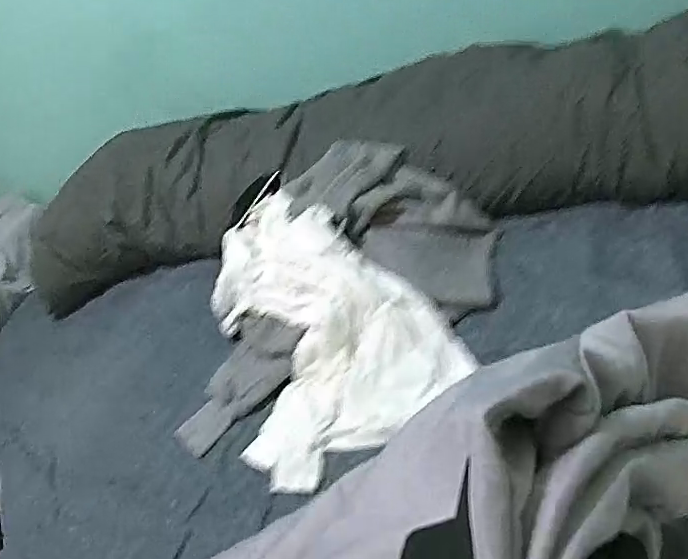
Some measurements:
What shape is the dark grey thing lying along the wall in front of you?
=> Long and rounded, like a bolster
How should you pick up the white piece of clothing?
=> Pinch a raised fold, then lift gently
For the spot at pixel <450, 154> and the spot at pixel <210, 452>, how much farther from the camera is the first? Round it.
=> about 13 cm
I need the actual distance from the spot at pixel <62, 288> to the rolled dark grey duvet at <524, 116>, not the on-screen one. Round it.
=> about 100 cm
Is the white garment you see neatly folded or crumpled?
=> Crumpled
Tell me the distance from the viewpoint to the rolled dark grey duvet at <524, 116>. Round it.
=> about 82 cm
